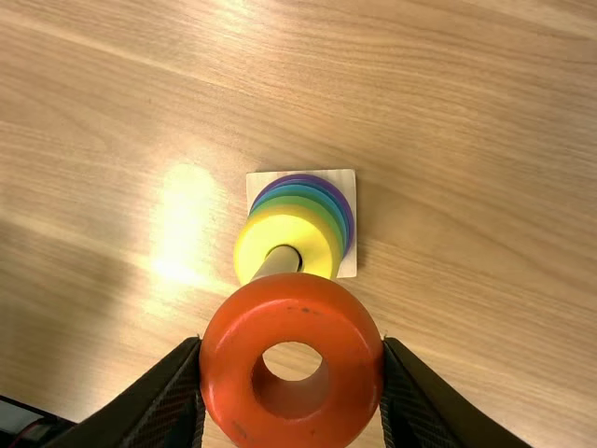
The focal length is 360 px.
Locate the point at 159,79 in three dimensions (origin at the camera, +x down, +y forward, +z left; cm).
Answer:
(-11.8, 29.2, 10.8)

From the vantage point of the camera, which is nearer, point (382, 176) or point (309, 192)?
point (309, 192)

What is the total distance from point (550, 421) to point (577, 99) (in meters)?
0.265

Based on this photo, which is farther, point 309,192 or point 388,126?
point 388,126

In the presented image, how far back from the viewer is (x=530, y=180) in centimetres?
27.8

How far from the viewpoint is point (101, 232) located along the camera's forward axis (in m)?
0.316

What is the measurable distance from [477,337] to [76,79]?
39.7 centimetres

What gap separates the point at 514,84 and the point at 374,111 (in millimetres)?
105

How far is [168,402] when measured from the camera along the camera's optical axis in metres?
0.068

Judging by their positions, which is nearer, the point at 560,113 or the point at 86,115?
the point at 560,113

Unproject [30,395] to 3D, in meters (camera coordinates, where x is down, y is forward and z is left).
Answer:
(0.165, 0.348, 0.255)

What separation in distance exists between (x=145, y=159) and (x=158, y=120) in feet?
0.110

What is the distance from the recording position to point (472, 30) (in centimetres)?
26.5

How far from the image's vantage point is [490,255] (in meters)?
0.290

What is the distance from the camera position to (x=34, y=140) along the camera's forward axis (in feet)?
1.013

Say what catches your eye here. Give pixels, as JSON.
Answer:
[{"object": "wooden peg", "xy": [280, 260]}, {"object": "yellow ring", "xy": [257, 246]}, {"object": "orange ring", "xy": [233, 327]}]

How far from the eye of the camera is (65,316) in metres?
0.332

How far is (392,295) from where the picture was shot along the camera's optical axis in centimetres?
30.2
